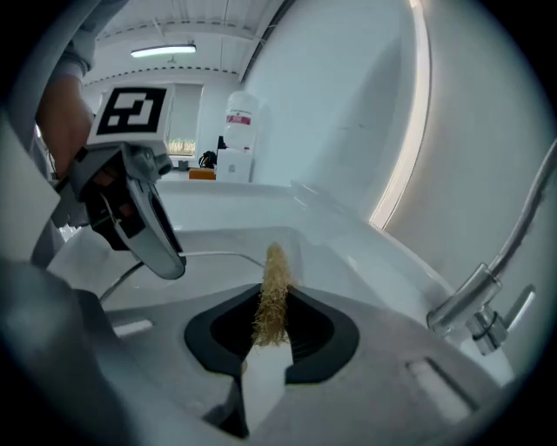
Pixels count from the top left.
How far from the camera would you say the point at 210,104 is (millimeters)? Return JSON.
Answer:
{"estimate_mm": 2233}
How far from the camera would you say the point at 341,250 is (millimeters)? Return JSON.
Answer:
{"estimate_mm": 208}
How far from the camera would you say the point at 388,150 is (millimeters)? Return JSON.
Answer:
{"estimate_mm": 217}
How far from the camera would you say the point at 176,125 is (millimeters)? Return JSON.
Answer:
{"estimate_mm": 2280}
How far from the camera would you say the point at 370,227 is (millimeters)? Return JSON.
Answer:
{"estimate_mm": 233}
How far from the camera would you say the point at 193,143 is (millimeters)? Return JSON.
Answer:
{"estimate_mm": 2666}
